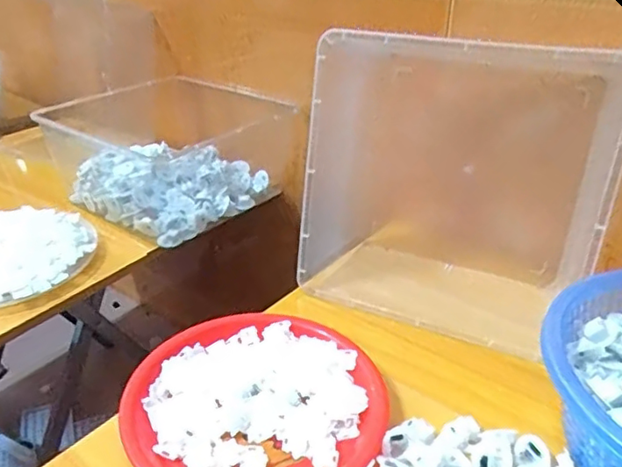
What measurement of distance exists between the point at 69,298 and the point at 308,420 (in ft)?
1.16

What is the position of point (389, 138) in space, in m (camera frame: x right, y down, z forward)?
(0.102, -0.125, 0.752)

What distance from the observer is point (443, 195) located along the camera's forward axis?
0.75 meters

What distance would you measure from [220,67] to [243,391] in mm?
679

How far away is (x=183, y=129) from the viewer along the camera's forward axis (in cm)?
122.4

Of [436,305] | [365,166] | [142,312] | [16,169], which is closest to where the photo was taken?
[436,305]

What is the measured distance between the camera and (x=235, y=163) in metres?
0.97

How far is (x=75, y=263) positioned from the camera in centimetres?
70.3

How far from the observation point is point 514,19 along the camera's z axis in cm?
67.4

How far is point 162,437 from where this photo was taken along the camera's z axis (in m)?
0.48

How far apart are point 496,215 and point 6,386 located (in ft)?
3.60

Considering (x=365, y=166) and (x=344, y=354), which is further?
(x=365, y=166)

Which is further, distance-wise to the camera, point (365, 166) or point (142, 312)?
point (142, 312)

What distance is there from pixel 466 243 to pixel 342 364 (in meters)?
0.28

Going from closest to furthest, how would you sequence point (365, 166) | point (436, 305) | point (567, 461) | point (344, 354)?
point (567, 461)
point (344, 354)
point (436, 305)
point (365, 166)

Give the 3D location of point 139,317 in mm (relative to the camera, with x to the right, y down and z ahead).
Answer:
(-421, 206, 1382)

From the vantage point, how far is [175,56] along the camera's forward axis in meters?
1.09

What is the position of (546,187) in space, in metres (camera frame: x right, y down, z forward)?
(0.274, -0.054, 0.680)

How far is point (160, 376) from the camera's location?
53.1 cm

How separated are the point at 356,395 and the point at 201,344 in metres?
0.17

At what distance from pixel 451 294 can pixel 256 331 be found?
24.2 cm

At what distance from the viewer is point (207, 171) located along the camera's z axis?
883mm

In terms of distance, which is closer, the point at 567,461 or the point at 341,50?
the point at 567,461
